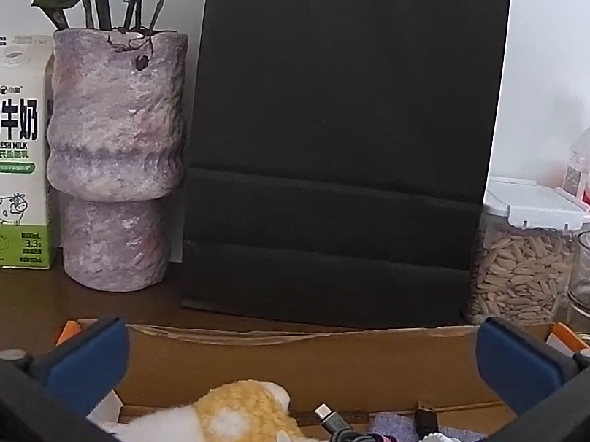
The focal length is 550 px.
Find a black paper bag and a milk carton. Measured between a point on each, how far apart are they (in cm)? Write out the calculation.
Black paper bag: at (346, 92), depth ≈ 44.3 cm
Milk carton: at (14, 101), depth ≈ 46.3 cm
Offset across the image ≈ 31.1 cm
Depth offset = 46.3 − 44.3 = 2.0 cm
Distance = √(offset across the image² + depth offset²) = √(31.1² + 2.0²) = 31.2 cm
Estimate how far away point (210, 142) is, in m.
0.456
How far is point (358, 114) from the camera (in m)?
0.446
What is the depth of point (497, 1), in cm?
40.7
